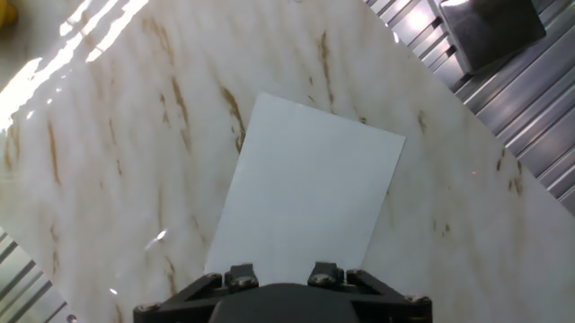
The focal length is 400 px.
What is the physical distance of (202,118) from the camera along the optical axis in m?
0.567

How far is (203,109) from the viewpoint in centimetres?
56.6

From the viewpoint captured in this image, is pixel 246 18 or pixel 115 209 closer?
pixel 246 18

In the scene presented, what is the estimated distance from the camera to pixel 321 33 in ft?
1.784

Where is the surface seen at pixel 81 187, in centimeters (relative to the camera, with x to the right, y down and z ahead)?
(-30.5, 4.4, 59.5)

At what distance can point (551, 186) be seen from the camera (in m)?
0.536

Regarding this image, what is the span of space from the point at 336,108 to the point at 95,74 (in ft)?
1.125

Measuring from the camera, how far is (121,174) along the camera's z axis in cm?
58.7

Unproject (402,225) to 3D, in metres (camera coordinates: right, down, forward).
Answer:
(0.153, 0.093, 0.555)

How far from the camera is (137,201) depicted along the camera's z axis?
1.928 feet

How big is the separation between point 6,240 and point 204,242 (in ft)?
1.003

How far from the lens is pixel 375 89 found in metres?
0.543

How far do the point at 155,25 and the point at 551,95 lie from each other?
0.534 metres

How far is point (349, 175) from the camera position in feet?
1.823

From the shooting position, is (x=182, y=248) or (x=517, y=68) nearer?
(x=517, y=68)

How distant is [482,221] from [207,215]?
0.375 m

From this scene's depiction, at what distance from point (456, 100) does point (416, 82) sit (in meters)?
0.058

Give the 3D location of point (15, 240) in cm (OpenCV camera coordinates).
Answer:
(-41.2, 12.5, 61.1)

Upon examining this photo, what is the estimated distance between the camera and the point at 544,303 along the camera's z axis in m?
0.548

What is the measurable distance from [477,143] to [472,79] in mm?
84

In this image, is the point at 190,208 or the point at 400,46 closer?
the point at 400,46
